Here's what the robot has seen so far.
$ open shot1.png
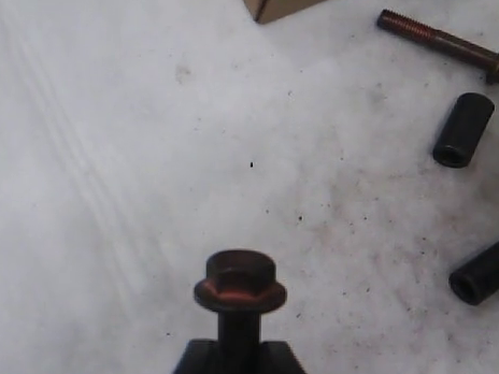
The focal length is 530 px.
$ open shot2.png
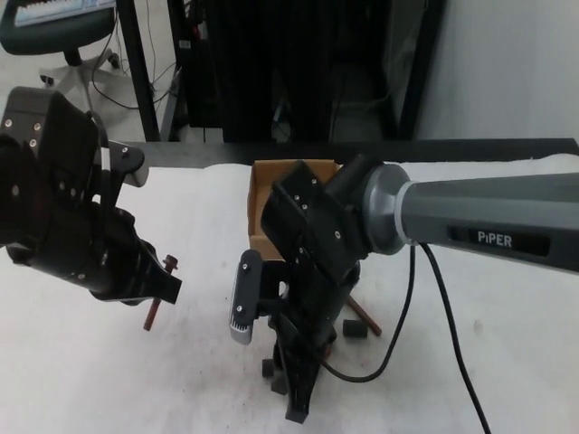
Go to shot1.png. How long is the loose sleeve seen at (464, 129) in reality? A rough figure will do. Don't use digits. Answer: Thirty-seven millimetres.
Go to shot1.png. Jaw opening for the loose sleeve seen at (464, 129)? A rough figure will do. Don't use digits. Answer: Eighteen millimetres.
